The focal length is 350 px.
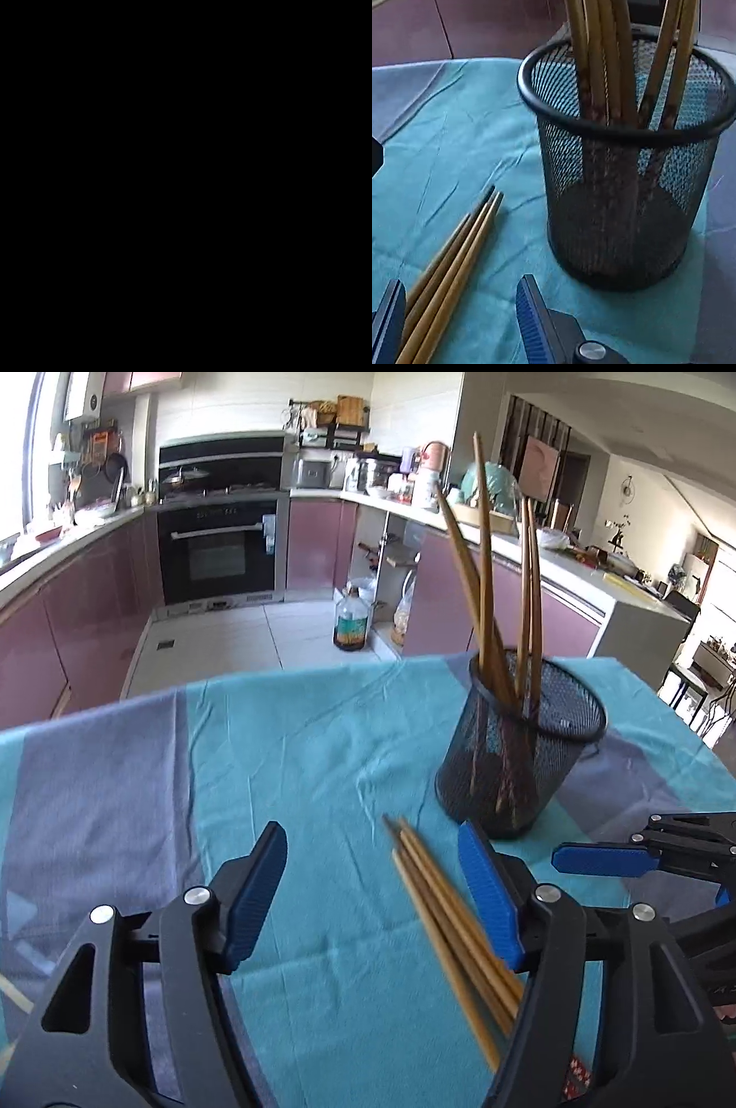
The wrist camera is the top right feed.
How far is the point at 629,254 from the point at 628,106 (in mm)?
65

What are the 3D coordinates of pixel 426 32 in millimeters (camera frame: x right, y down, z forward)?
(-366, -469, 938)

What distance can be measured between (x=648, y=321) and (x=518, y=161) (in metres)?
0.137

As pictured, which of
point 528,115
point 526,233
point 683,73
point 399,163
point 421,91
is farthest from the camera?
point 421,91

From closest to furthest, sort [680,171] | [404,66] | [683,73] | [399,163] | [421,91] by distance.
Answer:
1. [680,171]
2. [683,73]
3. [399,163]
4. [421,91]
5. [404,66]

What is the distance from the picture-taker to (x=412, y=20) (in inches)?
34.18

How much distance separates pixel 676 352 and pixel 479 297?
0.103m

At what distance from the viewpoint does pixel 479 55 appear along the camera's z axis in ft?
4.144

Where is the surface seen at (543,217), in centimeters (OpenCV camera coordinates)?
(-0.6, 2.1, 20.2)

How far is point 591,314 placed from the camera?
0.512 ft

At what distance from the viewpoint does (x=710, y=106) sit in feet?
0.428

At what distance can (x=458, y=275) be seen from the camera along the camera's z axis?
16.8 cm

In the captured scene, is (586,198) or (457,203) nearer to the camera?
(586,198)

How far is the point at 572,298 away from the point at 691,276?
6.5 centimetres

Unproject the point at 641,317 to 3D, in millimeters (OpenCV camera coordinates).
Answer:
(45, 63, 154)

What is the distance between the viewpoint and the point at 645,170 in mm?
112

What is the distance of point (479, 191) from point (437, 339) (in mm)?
102

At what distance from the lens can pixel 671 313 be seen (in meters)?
0.153

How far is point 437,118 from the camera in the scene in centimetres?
28.4

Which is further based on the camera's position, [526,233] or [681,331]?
[526,233]

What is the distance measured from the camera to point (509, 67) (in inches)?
12.75

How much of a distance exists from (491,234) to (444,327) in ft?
0.203

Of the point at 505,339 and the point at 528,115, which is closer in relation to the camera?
the point at 505,339
